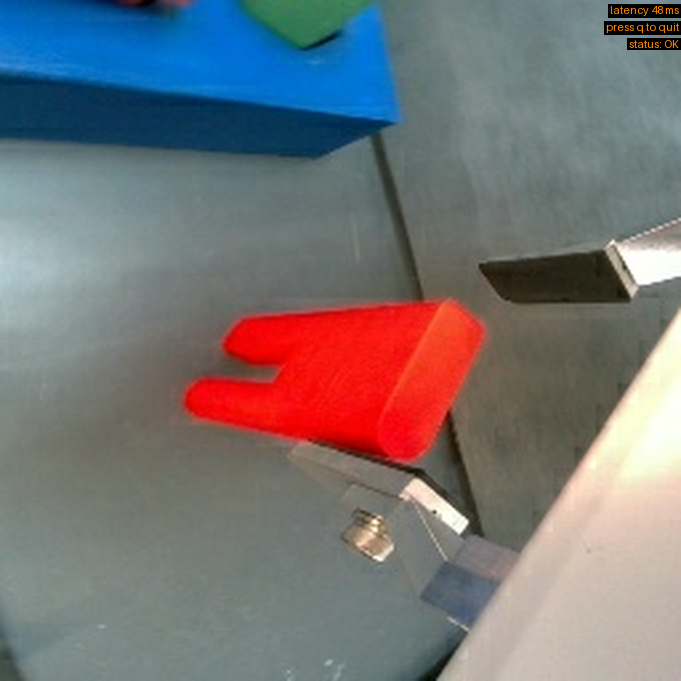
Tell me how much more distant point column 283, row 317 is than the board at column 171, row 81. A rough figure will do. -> Approximately 4 cm.
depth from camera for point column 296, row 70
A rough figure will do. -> The camera is 17 cm from point column 296, row 70.
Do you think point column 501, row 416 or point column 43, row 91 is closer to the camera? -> Point column 43, row 91 sits closer.
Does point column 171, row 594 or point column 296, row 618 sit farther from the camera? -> That would be point column 296, row 618.
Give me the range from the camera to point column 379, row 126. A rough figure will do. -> Estimated at 20 cm.
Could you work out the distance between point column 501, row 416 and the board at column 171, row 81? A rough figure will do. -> Around 23 cm, point to point.
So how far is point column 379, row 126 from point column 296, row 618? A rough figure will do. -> My estimate is 26 cm.
